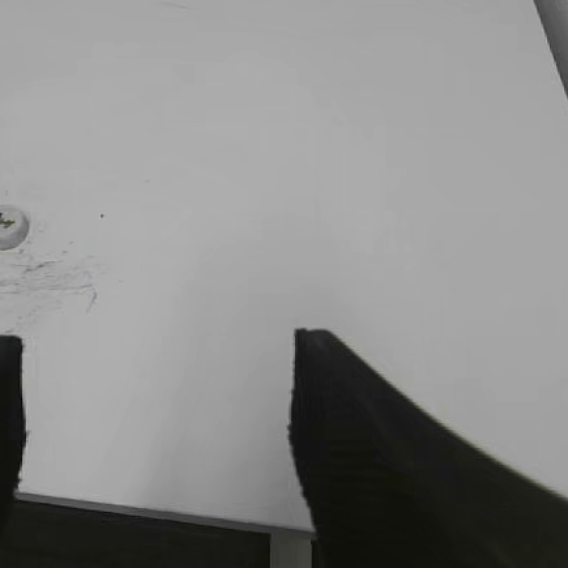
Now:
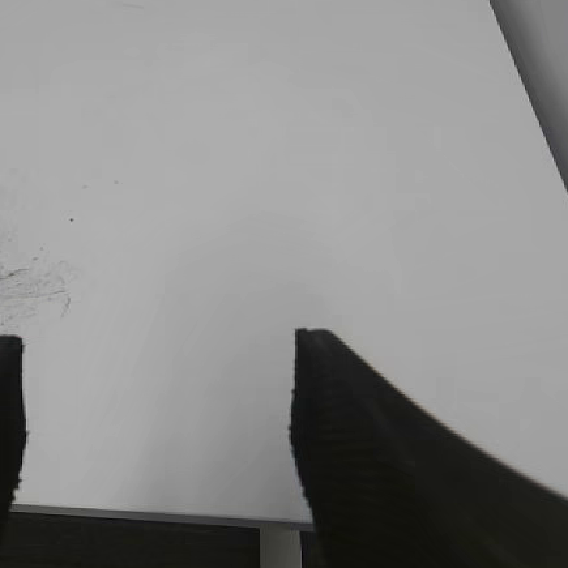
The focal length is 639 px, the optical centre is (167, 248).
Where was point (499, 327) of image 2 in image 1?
[528, 343]
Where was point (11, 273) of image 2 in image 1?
[40, 265]
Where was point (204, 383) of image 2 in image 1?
[226, 383]
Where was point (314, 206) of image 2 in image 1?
[344, 213]
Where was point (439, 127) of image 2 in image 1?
[476, 138]
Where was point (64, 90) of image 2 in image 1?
[100, 86]
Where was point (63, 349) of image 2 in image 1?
[87, 342]
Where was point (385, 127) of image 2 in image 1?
[421, 136]
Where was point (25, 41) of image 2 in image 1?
[63, 36]
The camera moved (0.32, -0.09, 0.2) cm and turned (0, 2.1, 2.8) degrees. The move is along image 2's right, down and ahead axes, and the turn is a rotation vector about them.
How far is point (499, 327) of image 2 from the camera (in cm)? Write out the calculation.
Same point in image 1: (528, 343)
Lens distortion: small
With the camera's turn undone = (528, 343) rotated by (0, -2.1, -2.8) degrees = (502, 324)
Parallax in x = 502 − 499 = 3 px, too small to triangulate
Depth by eye ≈ 39.7 cm
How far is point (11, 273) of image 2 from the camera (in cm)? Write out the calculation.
Same point in image 1: (40, 265)
Lens distortion: small
With the camera's turn undone = (40, 265) rotated by (0, -2.1, -2.8) degrees = (16, 272)
Parallax in x = 16 − 11 = 5 px, too small to triangulate
Depth by eye ≈ 41.6 cm
